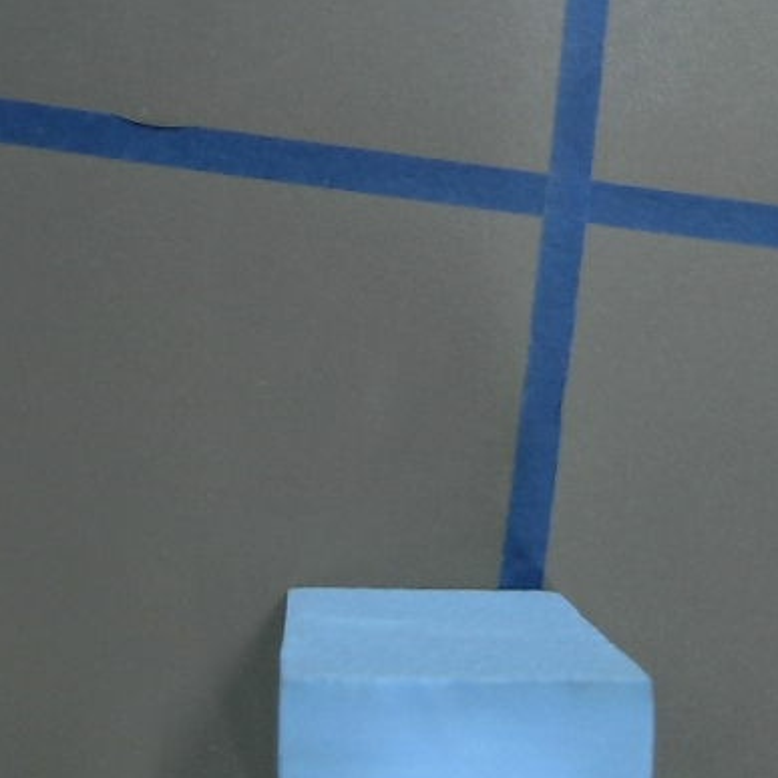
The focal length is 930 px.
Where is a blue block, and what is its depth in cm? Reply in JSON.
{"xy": [423, 696], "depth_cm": 14.0}
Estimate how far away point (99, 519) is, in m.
0.20
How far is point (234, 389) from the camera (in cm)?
20.3
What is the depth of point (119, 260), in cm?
20.3
